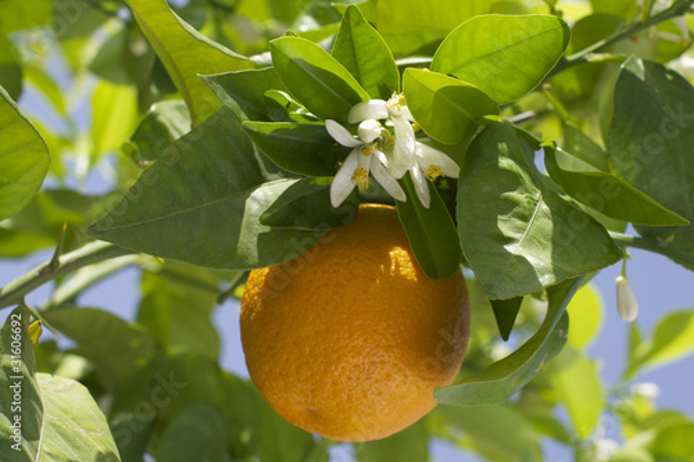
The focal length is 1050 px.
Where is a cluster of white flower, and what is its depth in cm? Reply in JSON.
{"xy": [386, 151], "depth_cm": 32.8}
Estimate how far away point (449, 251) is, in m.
0.34
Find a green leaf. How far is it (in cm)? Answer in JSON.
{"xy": [206, 206], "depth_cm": 31.6}
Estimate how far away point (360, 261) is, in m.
0.34
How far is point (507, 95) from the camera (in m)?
0.33
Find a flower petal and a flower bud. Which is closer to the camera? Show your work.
Flower petal: pixel (344, 179), depth ~ 32.1 cm
Flower bud: pixel (626, 300), depth ~ 36.8 cm
Depths: 32.1 < 36.8
Closer: flower petal
